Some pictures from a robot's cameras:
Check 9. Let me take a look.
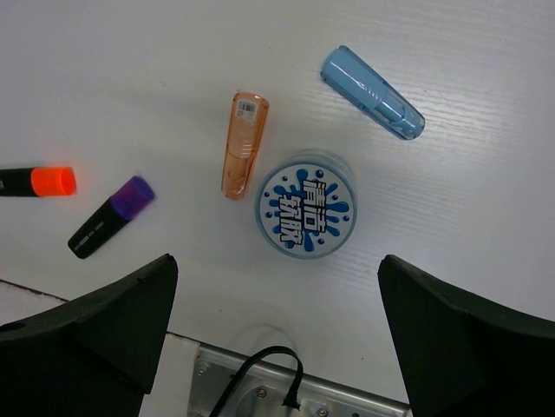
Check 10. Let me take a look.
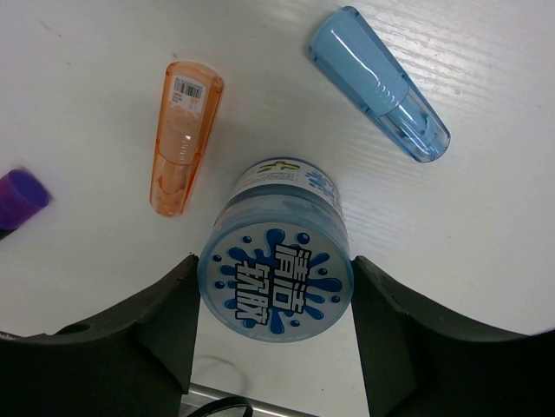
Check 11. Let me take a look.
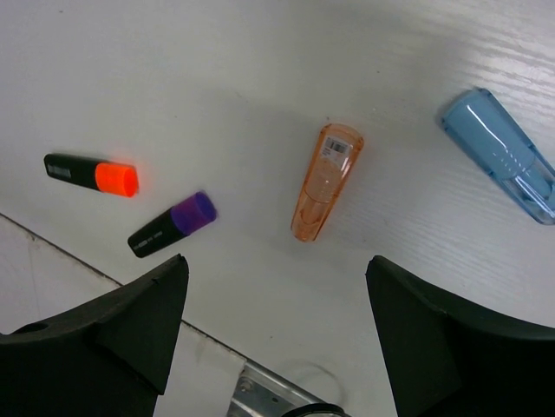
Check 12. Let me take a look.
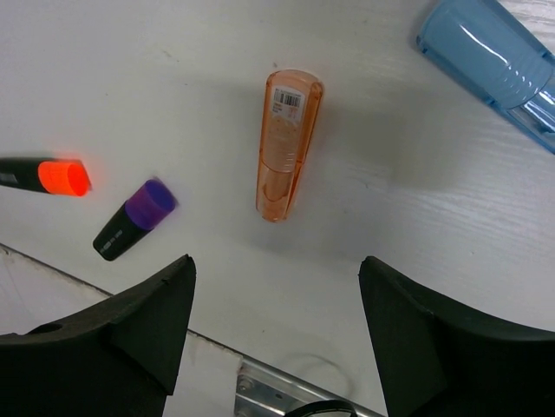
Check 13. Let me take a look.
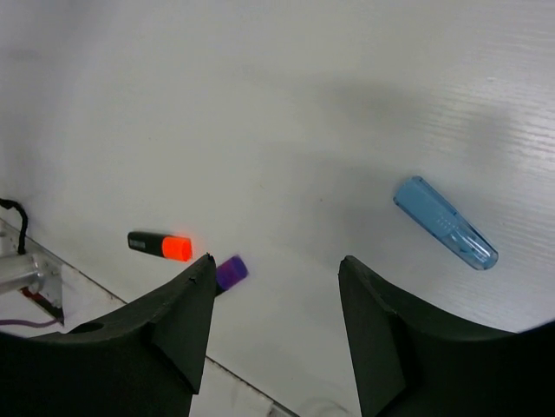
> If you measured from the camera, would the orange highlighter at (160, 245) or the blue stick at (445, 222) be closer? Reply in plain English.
the blue stick
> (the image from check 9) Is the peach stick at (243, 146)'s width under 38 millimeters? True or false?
true
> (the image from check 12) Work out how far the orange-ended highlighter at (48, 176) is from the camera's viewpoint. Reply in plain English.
It's 253 millimeters away.
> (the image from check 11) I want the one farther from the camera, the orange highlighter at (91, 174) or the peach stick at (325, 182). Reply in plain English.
The orange highlighter is the farther one.
